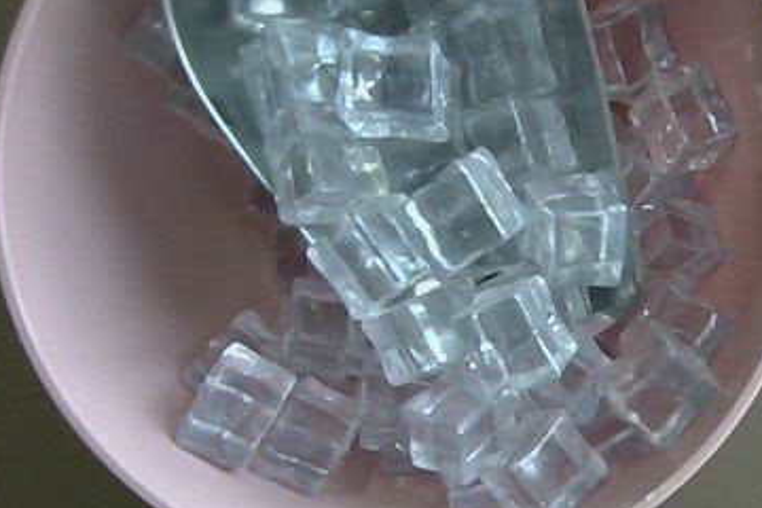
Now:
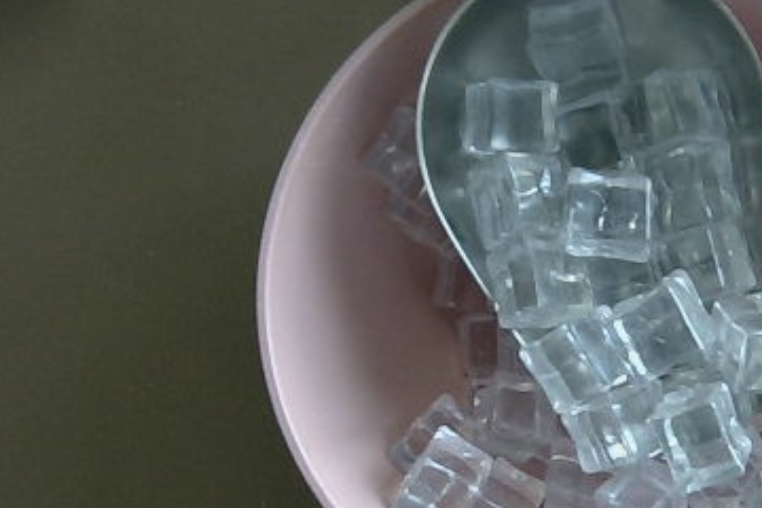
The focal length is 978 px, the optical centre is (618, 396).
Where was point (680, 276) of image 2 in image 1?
[480, 153]
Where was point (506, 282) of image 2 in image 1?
[287, 171]
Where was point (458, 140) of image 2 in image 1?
[225, 9]
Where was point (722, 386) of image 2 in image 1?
[538, 280]
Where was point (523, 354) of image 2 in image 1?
[312, 253]
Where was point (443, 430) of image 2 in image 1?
[235, 348]
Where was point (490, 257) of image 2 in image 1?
[267, 143]
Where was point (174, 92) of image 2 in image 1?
out of view
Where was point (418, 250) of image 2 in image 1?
[212, 149]
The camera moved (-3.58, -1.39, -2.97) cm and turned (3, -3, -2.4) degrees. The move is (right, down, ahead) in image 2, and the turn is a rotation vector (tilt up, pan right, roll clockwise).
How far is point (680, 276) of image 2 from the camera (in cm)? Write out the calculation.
Same point in image 1: (480, 153)
Lens distortion: small
With the camera's turn undone = (480, 153) rotated by (-3, 3, 2.4) degrees = (542, 204)
Shift in x = 542 - 680 = -138 px
Pixels from centre = 542 - 618 = -76 px
Depth = (focal length * move right - pixels from centre * move ahead) / shift = (978 * (-3.58) - (-76) * (-2.97)) / (-138) = (-3501.24 - 225.72) / (-138) = -3726.96 / (-138) = 27.0 cm
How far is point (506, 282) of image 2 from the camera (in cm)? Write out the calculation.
Same point in image 1: (287, 171)
Lens distortion: small
With the camera's turn undone = (287, 171) rotated by (-3, 3, 2.4) degrees = (355, 215)
Shift in x = 355 - 506 = -151 px
Pixels from centre = 355 - 618 = -263 px
Depth = (focal length * move right - pixels from centre * move ahead) / shift = (978 * (-3.58) - (-263) * (-2.97)) / (-151) = (-3501.24 - 781.11) / (-151) = -4282.35 / (-151) = 28.4 cm
